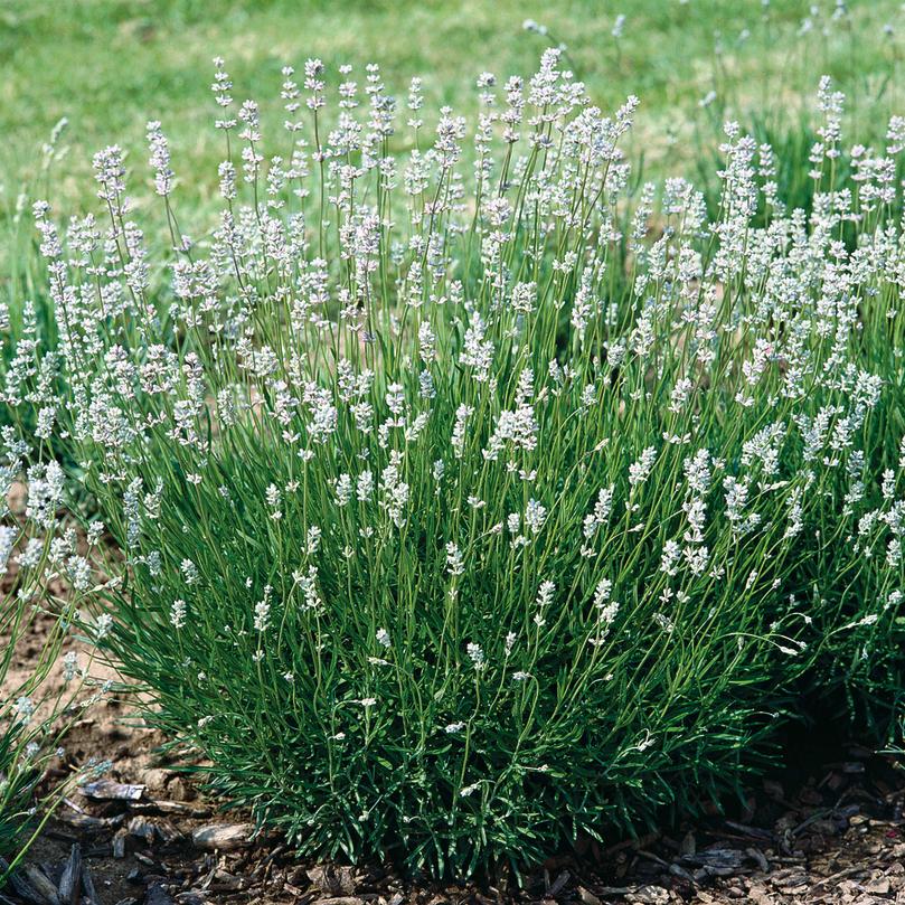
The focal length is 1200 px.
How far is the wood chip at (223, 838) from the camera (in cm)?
317.2
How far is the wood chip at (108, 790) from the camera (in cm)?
330.7
